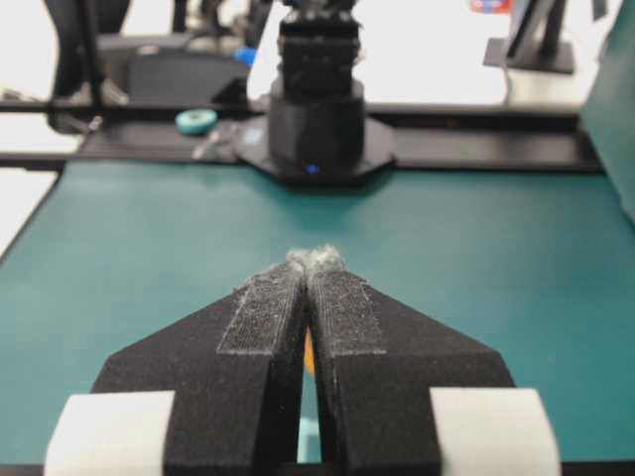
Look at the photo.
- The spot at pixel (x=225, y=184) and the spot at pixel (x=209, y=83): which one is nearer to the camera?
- the spot at pixel (x=225, y=184)
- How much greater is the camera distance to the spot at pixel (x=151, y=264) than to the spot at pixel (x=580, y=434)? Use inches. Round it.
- approximately 6 in
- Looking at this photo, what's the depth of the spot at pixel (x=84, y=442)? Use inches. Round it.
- approximately 3 in
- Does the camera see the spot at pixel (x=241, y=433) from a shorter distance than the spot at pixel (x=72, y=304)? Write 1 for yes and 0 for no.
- 1
